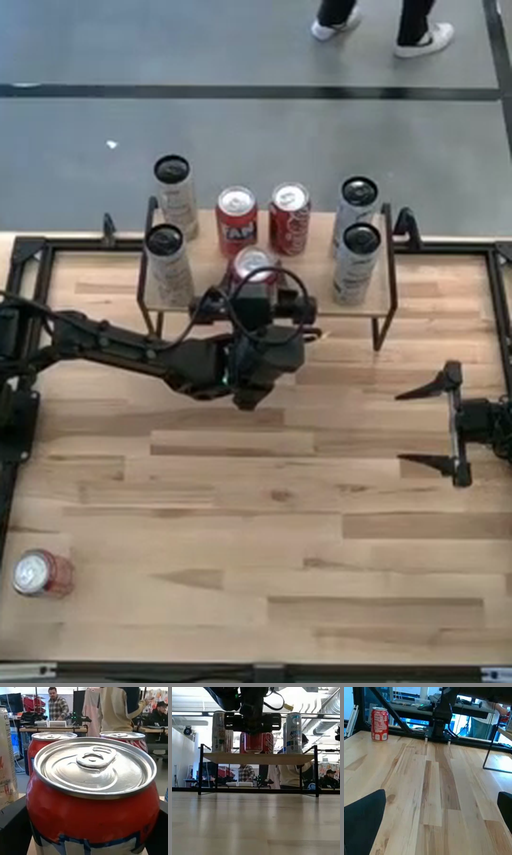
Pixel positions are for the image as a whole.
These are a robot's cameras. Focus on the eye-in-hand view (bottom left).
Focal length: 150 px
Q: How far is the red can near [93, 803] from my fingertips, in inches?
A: Around 2.0 inches.
